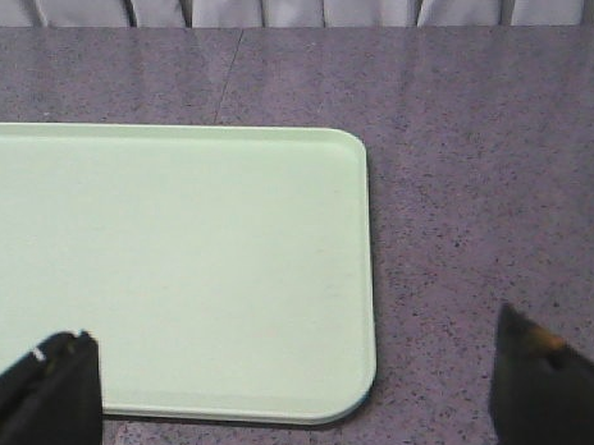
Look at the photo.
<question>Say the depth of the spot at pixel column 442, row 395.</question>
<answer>Looks like 0.33 m.</answer>
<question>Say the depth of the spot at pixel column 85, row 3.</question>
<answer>Looks like 0.70 m.</answer>
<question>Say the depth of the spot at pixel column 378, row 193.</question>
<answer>Looks like 0.46 m.</answer>
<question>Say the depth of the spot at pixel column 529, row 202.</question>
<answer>Looks like 0.45 m.</answer>
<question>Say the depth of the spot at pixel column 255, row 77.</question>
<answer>Looks like 0.61 m.</answer>
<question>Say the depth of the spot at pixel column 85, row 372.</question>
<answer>Looks like 0.11 m.</answer>
